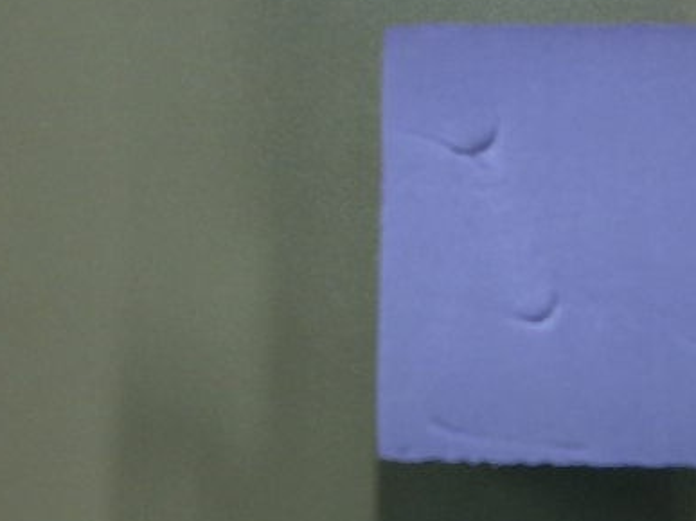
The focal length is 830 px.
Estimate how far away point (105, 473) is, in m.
0.173
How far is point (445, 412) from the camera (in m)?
0.111
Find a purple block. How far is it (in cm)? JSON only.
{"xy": [606, 245], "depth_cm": 11.2}
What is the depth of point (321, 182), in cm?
17.5
